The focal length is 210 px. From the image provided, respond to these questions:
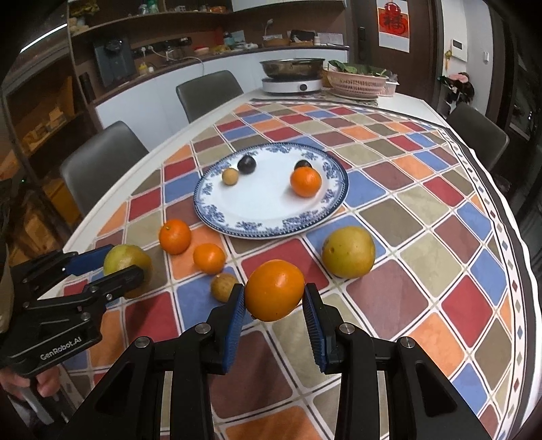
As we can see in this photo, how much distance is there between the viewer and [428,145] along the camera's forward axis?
1.187 feet

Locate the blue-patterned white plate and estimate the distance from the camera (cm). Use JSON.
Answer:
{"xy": [217, 210], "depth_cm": 25.9}

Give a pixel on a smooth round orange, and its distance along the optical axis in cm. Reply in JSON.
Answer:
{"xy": [274, 290], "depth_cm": 10.5}

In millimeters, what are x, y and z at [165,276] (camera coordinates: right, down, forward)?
(-124, 50, 212)

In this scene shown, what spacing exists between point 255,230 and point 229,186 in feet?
0.356

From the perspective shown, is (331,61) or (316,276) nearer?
(316,276)

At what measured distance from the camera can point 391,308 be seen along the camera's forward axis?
0.163 metres

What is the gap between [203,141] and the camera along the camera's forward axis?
447 millimetres

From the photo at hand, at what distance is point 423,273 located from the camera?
17.8cm

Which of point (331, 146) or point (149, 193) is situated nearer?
point (149, 193)

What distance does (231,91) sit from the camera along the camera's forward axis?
0.849m

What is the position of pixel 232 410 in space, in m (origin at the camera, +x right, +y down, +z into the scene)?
(-0.033, 0.142, 0.120)

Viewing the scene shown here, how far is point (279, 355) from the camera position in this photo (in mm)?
151

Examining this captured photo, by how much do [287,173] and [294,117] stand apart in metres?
0.273

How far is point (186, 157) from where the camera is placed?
40.0 cm

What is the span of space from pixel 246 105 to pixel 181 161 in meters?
0.383

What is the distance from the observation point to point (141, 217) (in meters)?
0.289

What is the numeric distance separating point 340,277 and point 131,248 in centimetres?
18.1

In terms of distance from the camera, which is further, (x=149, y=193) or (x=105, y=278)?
(x=149, y=193)
